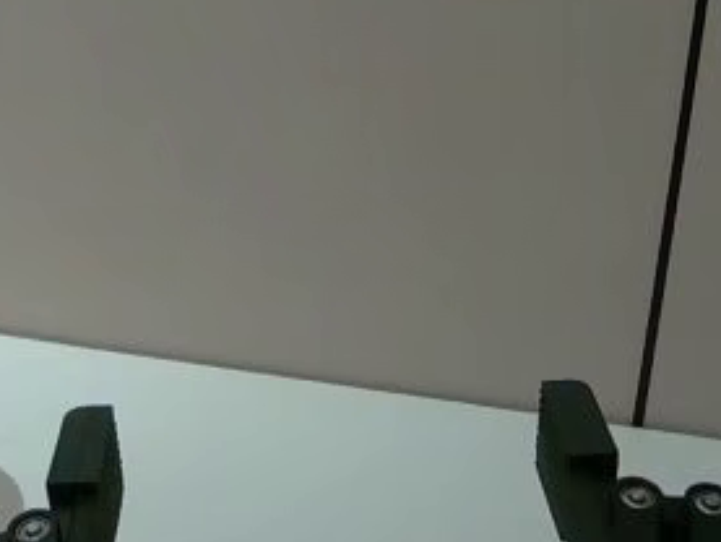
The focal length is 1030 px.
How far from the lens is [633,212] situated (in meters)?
0.41

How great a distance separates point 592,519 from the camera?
15.4 centimetres

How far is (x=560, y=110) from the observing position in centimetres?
39.5

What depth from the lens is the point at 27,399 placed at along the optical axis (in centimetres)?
45.4

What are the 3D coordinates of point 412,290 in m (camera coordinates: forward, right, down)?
(0.446, 0.022, 0.007)

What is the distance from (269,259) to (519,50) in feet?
0.47

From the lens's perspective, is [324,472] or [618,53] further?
[324,472]

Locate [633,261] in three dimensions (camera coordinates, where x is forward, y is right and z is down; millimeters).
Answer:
(420, 109, -5)

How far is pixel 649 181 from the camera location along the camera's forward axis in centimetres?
40.2

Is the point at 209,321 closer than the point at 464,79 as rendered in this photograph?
No

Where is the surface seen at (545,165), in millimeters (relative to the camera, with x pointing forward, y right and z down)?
(407, 73, -42)

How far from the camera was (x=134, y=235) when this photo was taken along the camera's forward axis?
0.46 meters

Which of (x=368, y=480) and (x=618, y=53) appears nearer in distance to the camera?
(x=618, y=53)

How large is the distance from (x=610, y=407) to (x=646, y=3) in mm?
176

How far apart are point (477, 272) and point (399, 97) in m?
0.08

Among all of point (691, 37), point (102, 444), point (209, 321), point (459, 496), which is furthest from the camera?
point (209, 321)

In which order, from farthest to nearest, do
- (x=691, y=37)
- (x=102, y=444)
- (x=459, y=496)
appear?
(x=459, y=496) → (x=691, y=37) → (x=102, y=444)

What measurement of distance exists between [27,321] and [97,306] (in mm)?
40

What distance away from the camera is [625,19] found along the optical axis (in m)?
0.37

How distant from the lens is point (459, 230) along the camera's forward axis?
1.403 ft

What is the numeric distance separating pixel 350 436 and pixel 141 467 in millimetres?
86

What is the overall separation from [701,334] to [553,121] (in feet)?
0.36

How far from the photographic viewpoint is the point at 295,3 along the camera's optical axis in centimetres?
39.4
